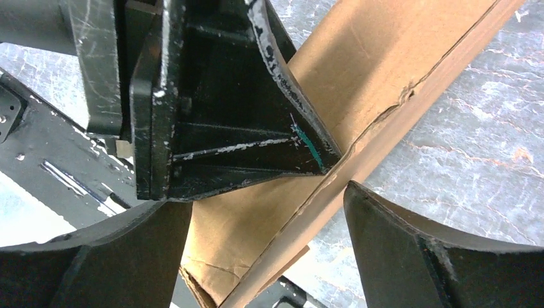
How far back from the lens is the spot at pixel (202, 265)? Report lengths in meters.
Looks like 0.148 m.
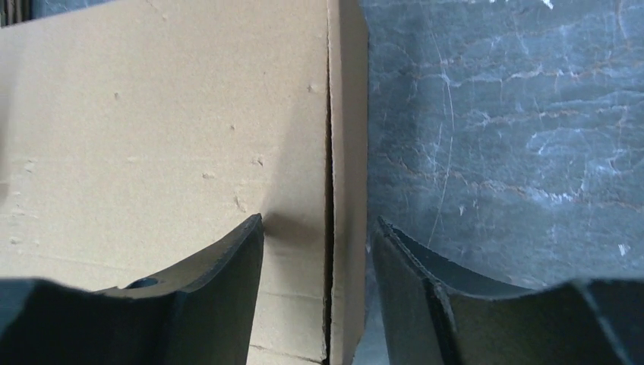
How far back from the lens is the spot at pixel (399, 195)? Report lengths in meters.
Looks like 0.191 m.
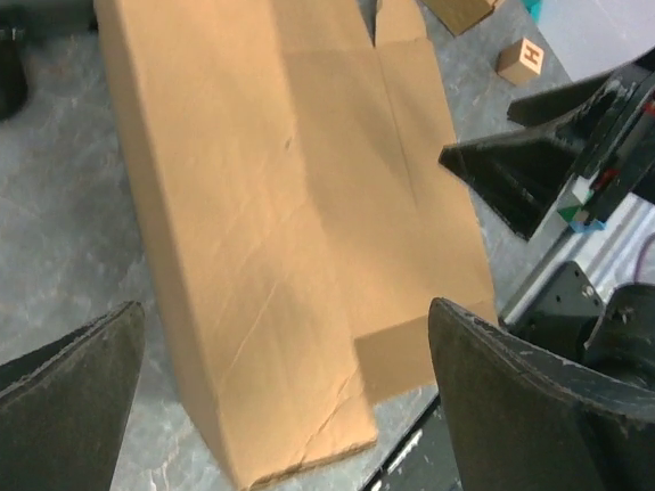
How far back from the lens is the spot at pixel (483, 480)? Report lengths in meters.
Looks like 0.110 m.
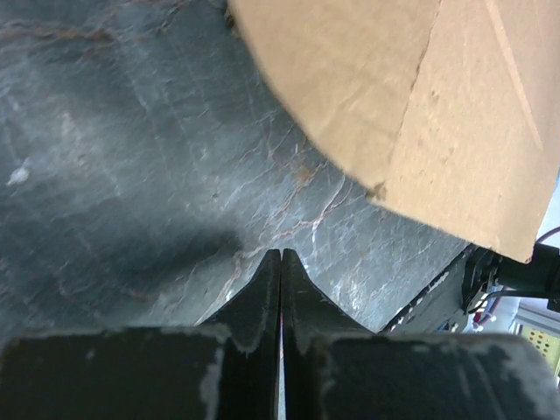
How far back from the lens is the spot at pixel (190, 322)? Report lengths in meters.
Looks like 0.140 m.
